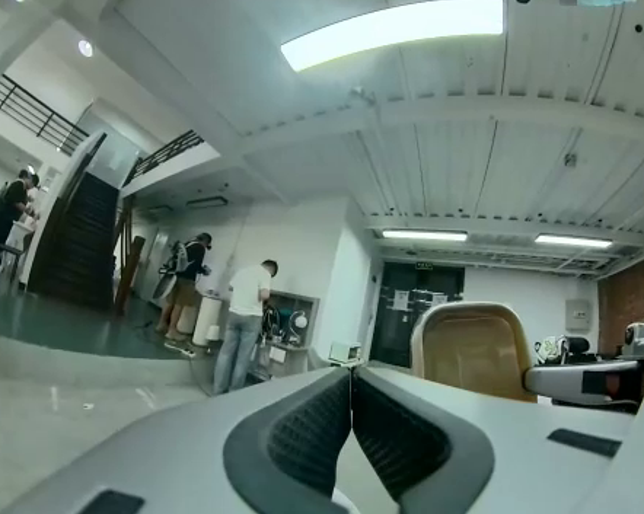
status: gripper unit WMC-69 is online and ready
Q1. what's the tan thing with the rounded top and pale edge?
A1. the back of a chair

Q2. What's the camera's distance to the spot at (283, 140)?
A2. About 7.1 feet

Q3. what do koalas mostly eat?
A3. koalas mostly eat eucalyptus leaves.

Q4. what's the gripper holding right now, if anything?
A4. nothing, it's empty

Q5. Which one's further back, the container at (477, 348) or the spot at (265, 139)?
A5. The spot at (265, 139)

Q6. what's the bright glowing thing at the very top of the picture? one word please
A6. light

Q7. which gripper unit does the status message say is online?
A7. The unit that's online is WMC-69.

